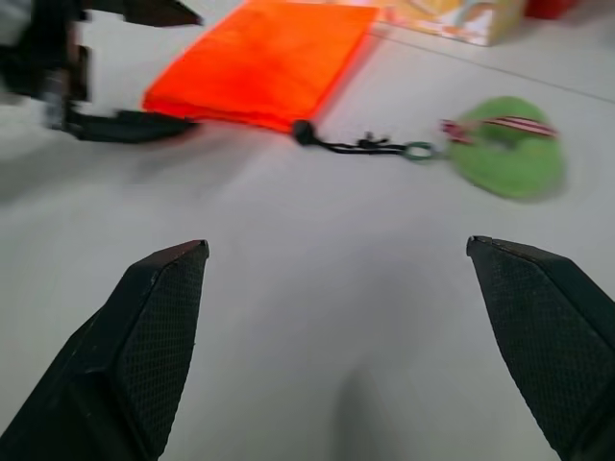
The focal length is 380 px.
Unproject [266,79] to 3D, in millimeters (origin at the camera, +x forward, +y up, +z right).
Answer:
(298, 119, -28)

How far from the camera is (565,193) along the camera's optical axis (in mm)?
207

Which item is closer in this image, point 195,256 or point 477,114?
point 195,256

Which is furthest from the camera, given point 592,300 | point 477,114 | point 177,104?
point 177,104

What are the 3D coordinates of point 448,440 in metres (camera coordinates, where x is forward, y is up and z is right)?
(0.122, -0.068, 0.047)

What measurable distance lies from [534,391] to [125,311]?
0.08 metres

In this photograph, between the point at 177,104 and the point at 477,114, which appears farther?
the point at 177,104

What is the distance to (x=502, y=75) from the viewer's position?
300 millimetres

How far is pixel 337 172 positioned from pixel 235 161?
7.0 cm

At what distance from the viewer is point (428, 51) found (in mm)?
341

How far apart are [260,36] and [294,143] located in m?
0.14

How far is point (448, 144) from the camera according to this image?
0.24 meters

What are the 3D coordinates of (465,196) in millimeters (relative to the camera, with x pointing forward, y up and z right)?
(212, 19, 92)

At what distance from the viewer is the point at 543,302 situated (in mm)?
70

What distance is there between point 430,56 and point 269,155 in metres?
0.19

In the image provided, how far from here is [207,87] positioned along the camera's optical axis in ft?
0.97

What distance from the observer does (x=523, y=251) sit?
82 millimetres

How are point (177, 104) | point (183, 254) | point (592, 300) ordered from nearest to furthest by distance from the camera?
point (592, 300) → point (183, 254) → point (177, 104)

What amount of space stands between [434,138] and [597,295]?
202 millimetres

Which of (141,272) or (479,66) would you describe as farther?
(479,66)

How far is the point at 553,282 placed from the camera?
6.8 cm

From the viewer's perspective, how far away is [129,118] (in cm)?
26.4

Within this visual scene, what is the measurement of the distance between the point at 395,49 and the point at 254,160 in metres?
0.19
